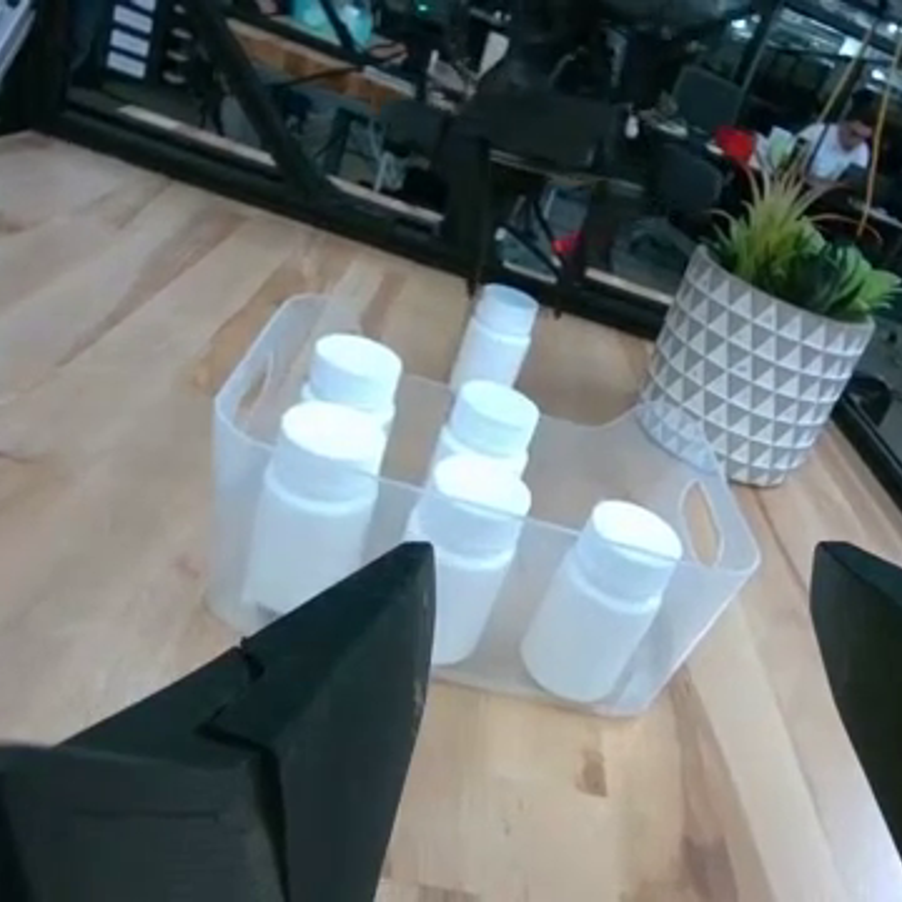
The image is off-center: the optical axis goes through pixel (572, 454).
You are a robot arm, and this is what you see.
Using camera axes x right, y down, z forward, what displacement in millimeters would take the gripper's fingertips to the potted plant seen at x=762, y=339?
(113, -87, 396)
